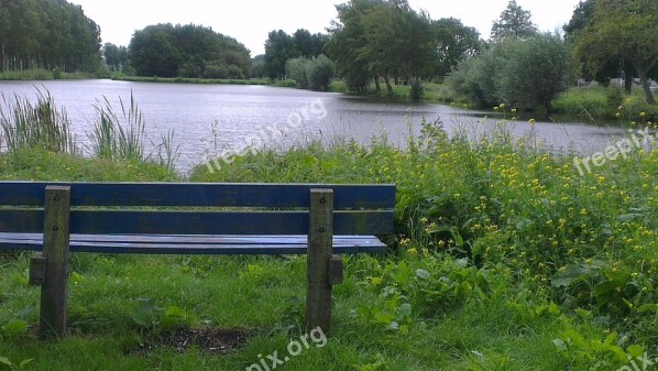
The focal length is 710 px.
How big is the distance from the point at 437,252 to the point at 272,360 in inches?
91.2

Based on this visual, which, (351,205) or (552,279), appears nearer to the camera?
(351,205)

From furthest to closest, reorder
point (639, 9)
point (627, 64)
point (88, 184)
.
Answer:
point (627, 64)
point (639, 9)
point (88, 184)

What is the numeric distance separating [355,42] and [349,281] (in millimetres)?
75410

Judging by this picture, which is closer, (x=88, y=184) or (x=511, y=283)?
(x=88, y=184)

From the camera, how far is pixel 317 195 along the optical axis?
379cm

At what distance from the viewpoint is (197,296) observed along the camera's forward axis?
457 cm

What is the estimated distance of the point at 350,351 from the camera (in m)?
3.67

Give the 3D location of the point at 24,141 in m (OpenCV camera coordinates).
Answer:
(-4.87, -0.70, 11.08)

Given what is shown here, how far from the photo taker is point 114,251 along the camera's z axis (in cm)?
403

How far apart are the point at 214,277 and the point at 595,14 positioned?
46097mm

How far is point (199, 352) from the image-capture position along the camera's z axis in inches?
146

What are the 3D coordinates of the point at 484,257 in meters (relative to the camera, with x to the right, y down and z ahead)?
(1.15, 0.53, 5.32)

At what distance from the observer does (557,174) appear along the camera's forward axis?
22.0 feet

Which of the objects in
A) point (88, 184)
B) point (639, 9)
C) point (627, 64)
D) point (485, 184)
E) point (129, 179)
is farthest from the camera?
point (627, 64)

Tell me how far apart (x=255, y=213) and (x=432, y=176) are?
124 inches

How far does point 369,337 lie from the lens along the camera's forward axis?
3923 mm

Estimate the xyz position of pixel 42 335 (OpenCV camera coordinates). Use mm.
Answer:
(-1556, 813, 3777)

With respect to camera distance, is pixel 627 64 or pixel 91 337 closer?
pixel 91 337

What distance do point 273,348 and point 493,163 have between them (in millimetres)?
3568

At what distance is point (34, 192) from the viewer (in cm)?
374

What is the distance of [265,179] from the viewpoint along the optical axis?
8.24m

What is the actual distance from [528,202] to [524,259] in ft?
2.40
